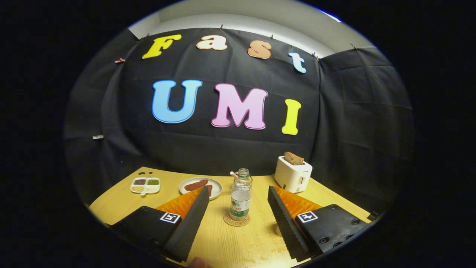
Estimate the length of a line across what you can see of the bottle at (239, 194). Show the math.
Real span ≈ 5.6 cm
Edges: (230, 194), (251, 195)
Apparent span = sqrt((251 - 230)^2 + (195 - 194)^2) = 21 px
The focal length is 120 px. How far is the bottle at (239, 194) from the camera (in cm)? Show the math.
Distance from the camera = focal length * real span / apparent span = 120 * 5.6 / 21 = 32.0 cm
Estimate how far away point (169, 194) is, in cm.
39.5
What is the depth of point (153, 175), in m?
0.52
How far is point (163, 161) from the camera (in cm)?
62.2
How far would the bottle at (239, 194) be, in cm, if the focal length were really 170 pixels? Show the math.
Distance from the camera = focal length * real span / apparent span = 170 * 5.6 / 21 = 45.3 cm
